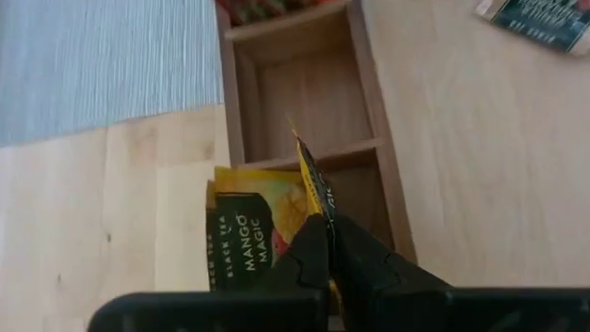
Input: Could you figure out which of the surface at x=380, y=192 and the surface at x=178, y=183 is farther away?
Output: surface at x=178, y=183
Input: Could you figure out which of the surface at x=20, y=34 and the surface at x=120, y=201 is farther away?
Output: surface at x=20, y=34
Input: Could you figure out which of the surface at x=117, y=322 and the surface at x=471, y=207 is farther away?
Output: surface at x=471, y=207
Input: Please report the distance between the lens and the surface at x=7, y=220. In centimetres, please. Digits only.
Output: 24.5
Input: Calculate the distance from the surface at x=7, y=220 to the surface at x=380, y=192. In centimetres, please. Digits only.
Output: 29.2
